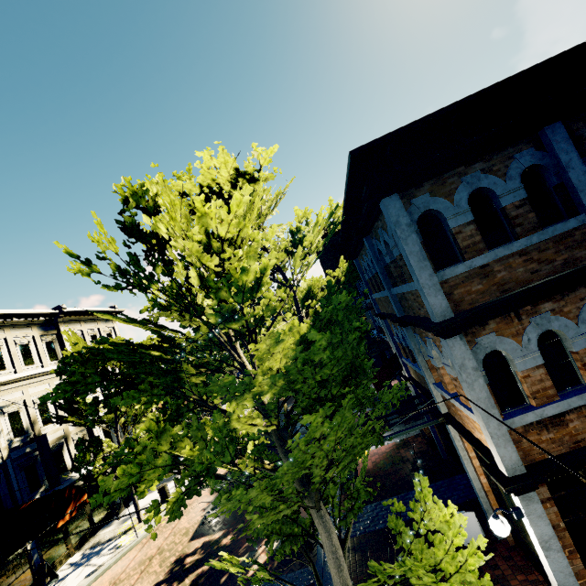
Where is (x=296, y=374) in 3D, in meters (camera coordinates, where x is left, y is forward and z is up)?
(-0.05, 4.16, -1.16)

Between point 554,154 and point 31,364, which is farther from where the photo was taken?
point 31,364

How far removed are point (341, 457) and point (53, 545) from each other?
20.3 metres

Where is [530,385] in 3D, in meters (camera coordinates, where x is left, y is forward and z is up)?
(-4.17, 5.14, -1.62)

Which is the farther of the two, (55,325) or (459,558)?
(55,325)

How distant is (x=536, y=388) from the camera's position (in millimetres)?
5129

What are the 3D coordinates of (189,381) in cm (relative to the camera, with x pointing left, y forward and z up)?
(175, 494, -149)

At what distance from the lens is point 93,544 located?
16.4m

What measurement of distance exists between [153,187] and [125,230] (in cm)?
87

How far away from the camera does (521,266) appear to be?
5.25 m

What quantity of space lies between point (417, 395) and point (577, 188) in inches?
328

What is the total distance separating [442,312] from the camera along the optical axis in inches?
206

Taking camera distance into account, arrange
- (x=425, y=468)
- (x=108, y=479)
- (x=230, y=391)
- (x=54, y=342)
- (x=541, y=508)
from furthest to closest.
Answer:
(x=54, y=342) → (x=425, y=468) → (x=541, y=508) → (x=230, y=391) → (x=108, y=479)

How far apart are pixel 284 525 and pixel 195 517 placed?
1288cm

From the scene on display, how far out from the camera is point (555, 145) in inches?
202

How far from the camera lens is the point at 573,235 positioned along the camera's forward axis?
17.0 ft

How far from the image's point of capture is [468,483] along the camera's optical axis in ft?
32.3

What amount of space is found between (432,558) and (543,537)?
1924 mm

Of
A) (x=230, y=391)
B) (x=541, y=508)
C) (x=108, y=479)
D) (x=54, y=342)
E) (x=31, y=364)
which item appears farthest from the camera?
(x=54, y=342)

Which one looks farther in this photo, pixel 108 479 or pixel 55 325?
pixel 55 325

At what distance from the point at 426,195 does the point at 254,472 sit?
560 cm

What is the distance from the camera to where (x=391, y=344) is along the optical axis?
1617 cm

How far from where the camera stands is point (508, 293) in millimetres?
5254
